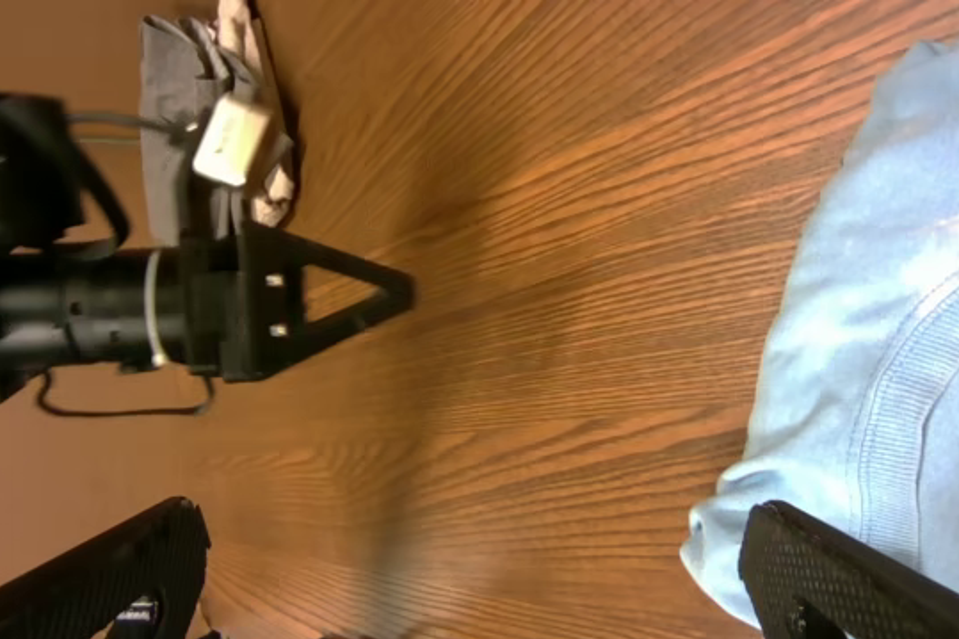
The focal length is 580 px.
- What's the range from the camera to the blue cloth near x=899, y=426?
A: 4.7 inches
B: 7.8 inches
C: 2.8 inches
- B
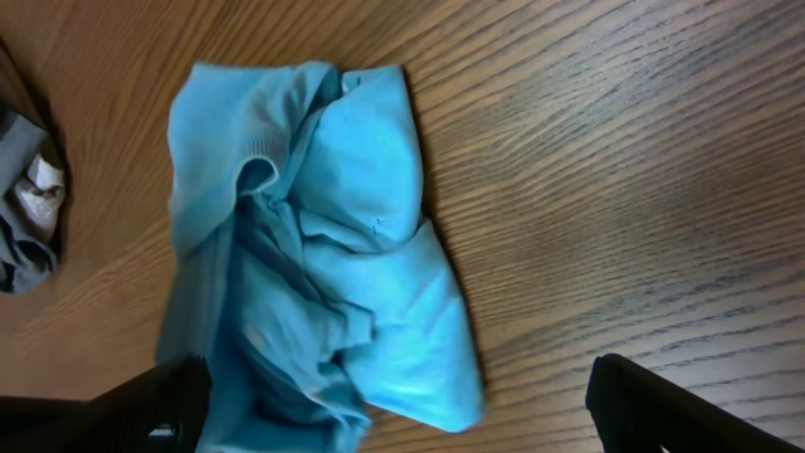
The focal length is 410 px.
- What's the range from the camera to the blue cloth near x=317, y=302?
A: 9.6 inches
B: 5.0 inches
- A
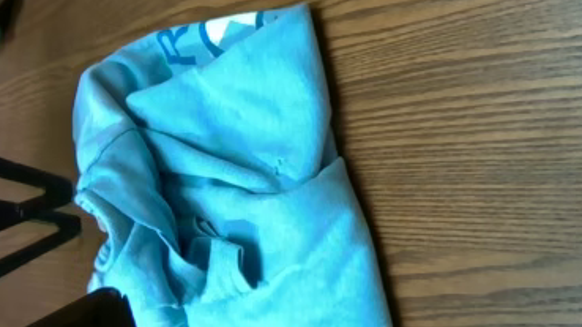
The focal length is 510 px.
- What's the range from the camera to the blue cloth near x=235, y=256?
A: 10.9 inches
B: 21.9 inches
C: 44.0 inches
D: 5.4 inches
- A
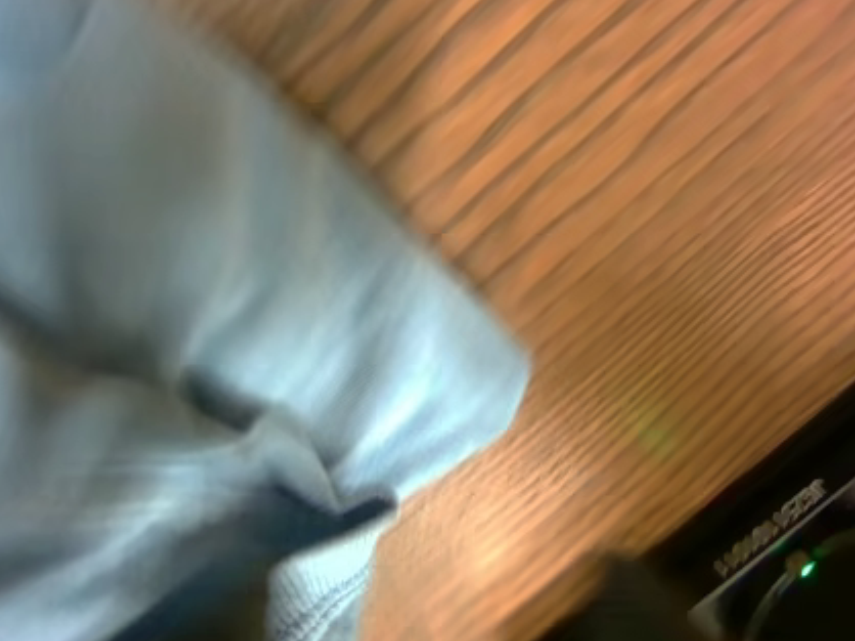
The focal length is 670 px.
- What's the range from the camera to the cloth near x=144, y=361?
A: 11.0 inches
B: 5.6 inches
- B
